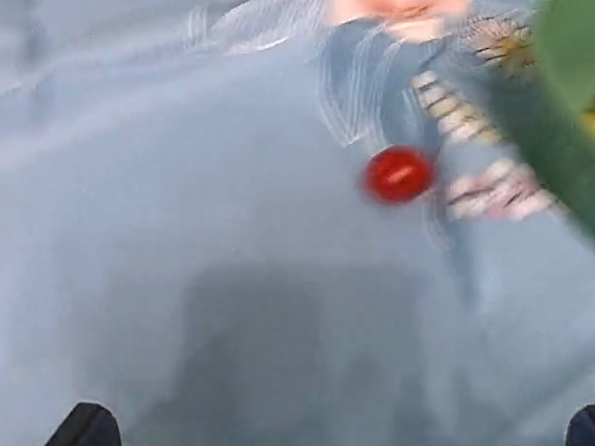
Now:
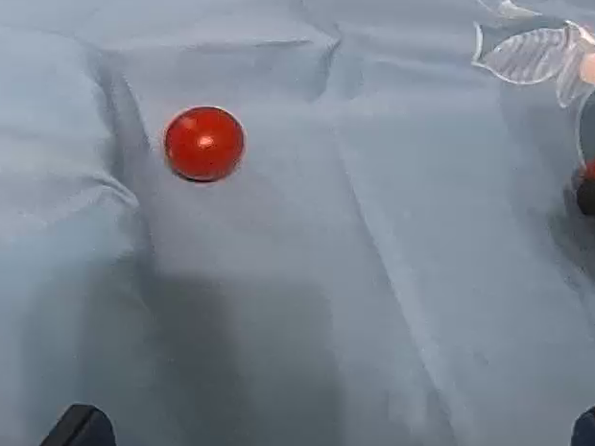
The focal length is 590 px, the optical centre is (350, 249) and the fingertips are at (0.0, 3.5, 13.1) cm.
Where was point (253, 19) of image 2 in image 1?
out of view
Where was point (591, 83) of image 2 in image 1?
[330, 26]
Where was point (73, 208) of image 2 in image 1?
out of view
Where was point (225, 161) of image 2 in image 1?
out of view
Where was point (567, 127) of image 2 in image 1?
[309, 79]
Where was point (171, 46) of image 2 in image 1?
out of view
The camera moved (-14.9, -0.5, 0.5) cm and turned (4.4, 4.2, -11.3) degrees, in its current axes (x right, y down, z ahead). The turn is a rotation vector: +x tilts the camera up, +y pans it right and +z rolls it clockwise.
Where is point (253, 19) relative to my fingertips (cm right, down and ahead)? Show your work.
In image 1: out of view, so can't triangulate
Depth by eye: about 24.7 cm
Right of the camera: about -4.3 cm
Down from the camera: about -10.3 cm
From the fingertips = (right, down, depth) - fingertips = (-4.3, -10.3, 24.7) - (0.0, 3.5, 13.1) = (-4.3, -13.8, 11.6) cm
Would closing now pinch that exact spot? no
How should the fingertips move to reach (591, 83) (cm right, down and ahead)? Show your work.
In image 1: (330, 26)
Lens distortion: too large to triangulate
Depth by eye: about 31.4 cm
Right of the camera: about 14.0 cm
Down from the camera: about -9.6 cm
From the fingertips = (right, down, depth) - fingertips = (14.0, -9.6, 31.4) - (0.0, 3.5, 13.1) = (14.0, -13.1, 18.3) cm
Would closing now pinch that exact spot? no
